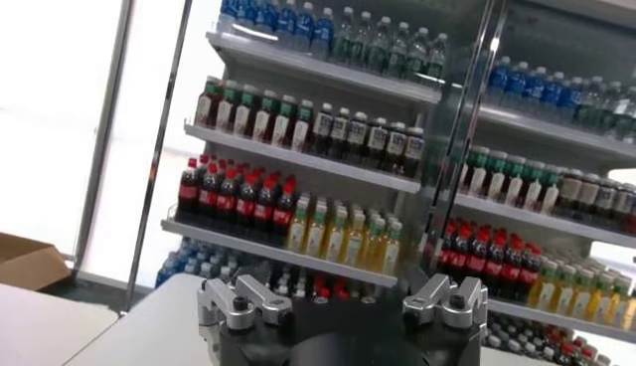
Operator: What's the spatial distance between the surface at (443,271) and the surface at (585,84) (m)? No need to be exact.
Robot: 0.9 m
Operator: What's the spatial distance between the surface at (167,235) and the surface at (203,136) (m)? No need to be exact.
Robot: 0.8 m
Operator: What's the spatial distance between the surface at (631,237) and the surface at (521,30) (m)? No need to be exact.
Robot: 1.0 m
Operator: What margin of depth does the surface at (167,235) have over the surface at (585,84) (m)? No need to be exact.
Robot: 0.5 m
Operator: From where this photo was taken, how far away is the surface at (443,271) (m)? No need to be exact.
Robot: 1.2 m
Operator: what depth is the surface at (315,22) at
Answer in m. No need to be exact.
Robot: 1.3 m
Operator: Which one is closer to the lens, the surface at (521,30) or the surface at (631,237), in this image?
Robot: the surface at (631,237)
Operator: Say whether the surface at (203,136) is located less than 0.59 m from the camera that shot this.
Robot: no
